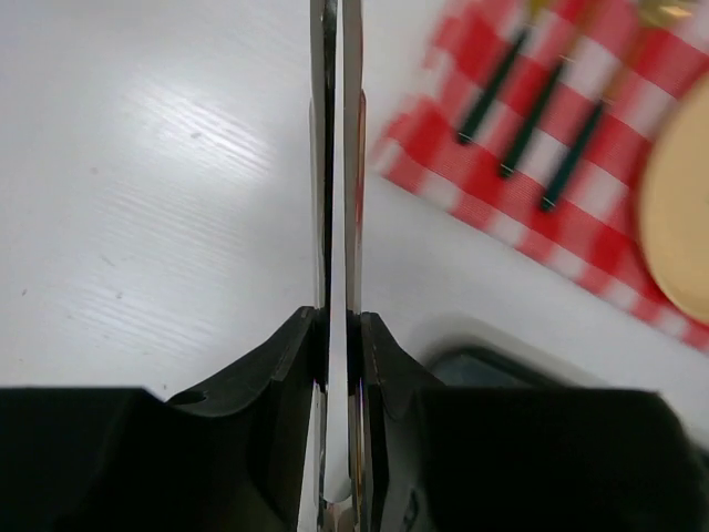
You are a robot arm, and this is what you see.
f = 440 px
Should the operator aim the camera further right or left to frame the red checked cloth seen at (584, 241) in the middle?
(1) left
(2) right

2

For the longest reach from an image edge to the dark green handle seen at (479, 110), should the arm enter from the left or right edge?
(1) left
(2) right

1

